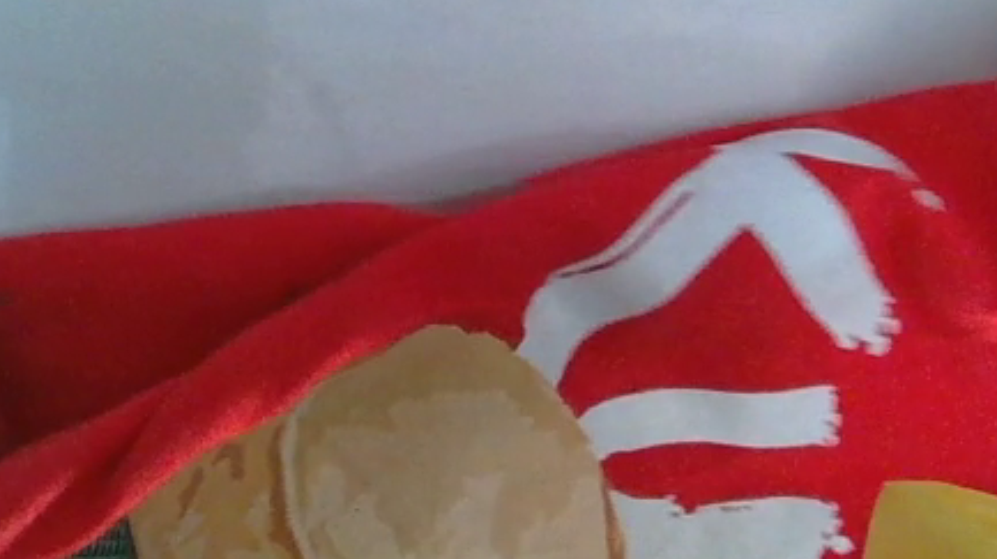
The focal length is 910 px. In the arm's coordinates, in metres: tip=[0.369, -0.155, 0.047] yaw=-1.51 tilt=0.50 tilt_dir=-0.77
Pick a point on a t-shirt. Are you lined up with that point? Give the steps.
T-shirt: pixel (521, 465)
Where the gripper would land: (479, 512)
Gap right in the picture ≈ 0.005 m
Gap up in the picture ≈ 0.004 m
Picture right, in the arm's axes = (cos(yaw), sin(yaw)) = (cos(-1.51), sin(-1.51)) = (0.061, -0.998)
Picture up, in the arm's axes = (-sin(yaw), cos(yaw)) = (0.998, 0.061)
Move = gap right × picture right + gap up × picture up = 0.005 × (0.061, -0.998) + 0.004 × (0.998, 0.061) = (0.004, -0.005) m
Goal = tip + move = (0.369, -0.155) + (0.004, -0.005) = (0.373, -0.160) m
Distance to move = √(0.004² + (-0.005)²) = 0.006 m
Lined up (within 0.02 m)? 0.006 < 0.02, so yes
